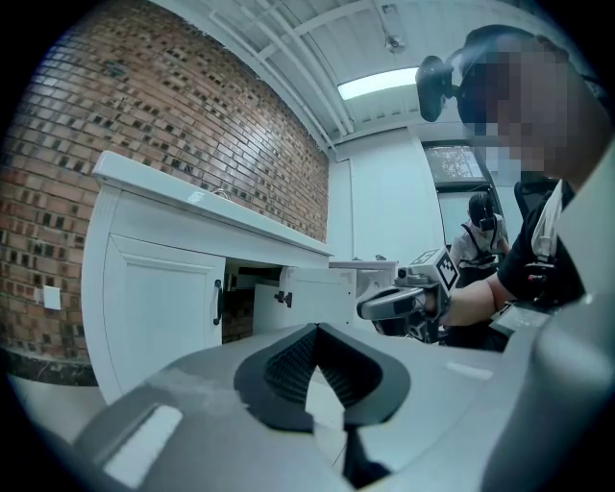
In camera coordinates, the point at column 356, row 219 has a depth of 160.5 cm.
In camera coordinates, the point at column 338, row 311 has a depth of 44.1 cm.
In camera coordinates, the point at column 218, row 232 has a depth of 36.0 cm.
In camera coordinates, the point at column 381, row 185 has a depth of 153.6 cm.
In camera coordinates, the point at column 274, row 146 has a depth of 112.1 cm.
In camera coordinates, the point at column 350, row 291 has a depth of 43.5 cm.
